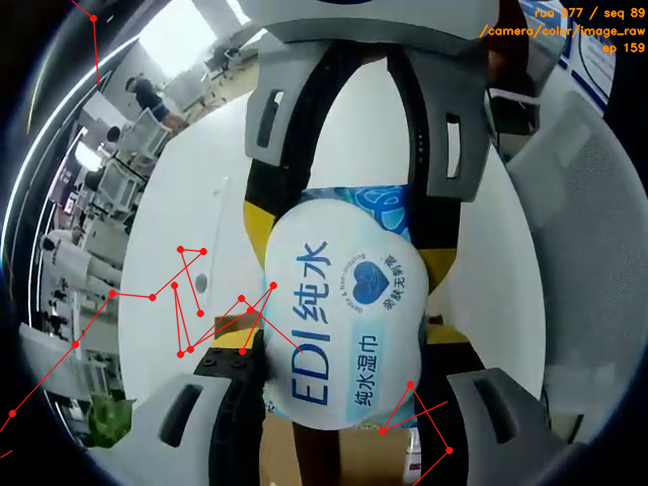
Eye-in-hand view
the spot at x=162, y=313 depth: 378 mm
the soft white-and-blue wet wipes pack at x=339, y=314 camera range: 81 mm
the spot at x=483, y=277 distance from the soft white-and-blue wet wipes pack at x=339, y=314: 258 mm
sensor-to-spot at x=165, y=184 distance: 585 mm
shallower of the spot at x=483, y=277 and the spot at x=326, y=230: The spot at x=326, y=230
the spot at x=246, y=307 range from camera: 322 mm
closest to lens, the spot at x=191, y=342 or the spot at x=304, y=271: The spot at x=304, y=271
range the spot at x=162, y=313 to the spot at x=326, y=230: 545 mm
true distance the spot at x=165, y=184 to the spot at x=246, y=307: 611 mm
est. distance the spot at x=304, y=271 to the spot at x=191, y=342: 419 mm
